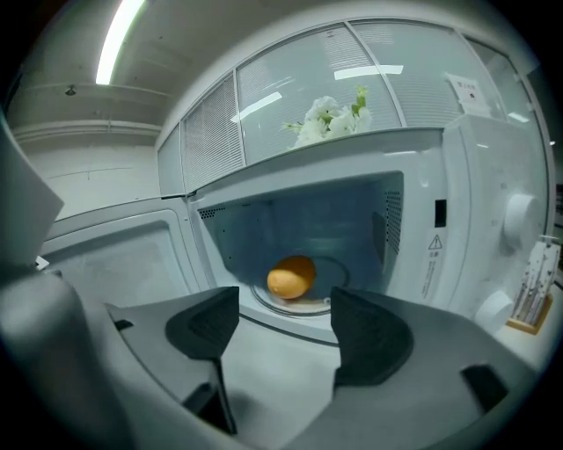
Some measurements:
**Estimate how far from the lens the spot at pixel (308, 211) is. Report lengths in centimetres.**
about 39.4 centimetres

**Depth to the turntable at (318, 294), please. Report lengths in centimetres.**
about 20.2 centimetres

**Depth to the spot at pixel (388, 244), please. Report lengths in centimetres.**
about 13.8 centimetres

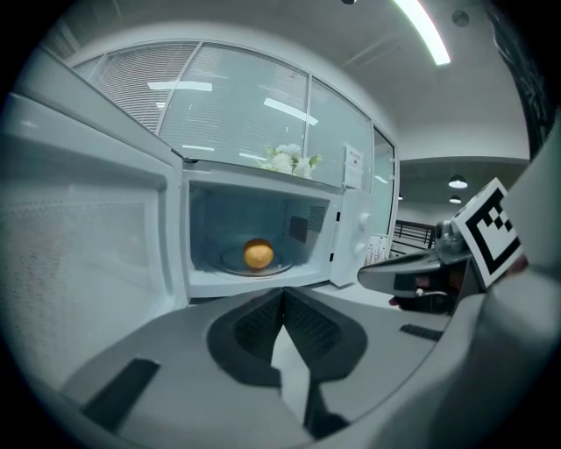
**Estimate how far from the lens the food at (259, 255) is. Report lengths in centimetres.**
about 25.9 centimetres

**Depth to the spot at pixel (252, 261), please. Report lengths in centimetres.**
about 25.6 centimetres

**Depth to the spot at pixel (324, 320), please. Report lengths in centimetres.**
about 6.3 centimetres

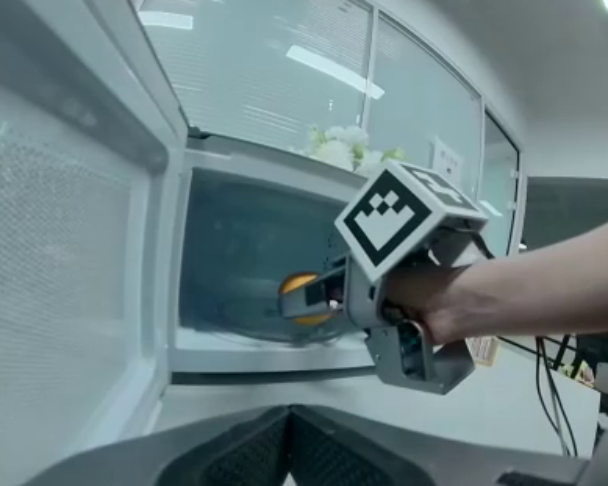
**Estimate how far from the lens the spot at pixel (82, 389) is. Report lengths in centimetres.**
about 6.7 centimetres

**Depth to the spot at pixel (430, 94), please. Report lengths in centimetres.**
about 131.4 centimetres

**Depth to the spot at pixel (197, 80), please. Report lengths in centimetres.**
about 79.0 centimetres

